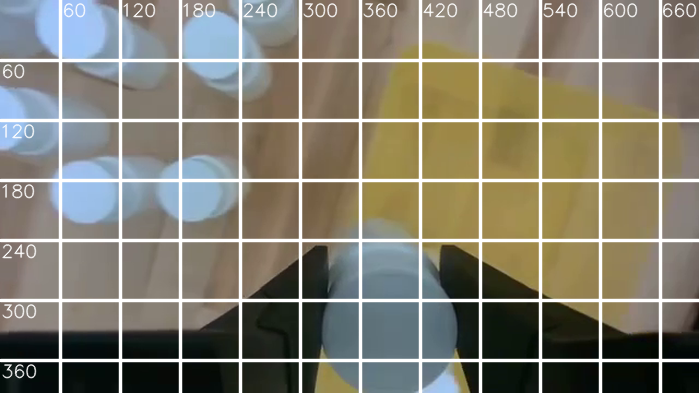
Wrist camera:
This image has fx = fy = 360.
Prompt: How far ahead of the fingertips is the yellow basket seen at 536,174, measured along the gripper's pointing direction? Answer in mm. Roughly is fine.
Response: About 175 mm along the axis.

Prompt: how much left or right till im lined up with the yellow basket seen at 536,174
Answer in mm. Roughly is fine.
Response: It comes to 137 mm to the right.

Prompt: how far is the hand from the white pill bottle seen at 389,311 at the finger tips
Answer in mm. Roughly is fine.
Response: Looks like 24 mm.

